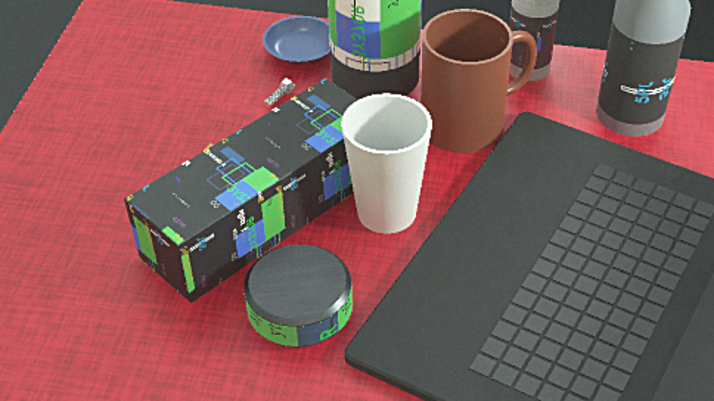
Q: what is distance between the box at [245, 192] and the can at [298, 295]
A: Looks like 3.8 in.
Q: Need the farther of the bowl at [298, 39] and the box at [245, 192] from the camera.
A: Farther: the bowl
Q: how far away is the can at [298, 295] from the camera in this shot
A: It's roughly 33.6 in from the lens.
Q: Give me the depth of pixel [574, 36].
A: It's roughly 86.6 in from the lens.
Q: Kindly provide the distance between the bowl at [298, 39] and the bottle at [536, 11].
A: It comes to 9.9 in.
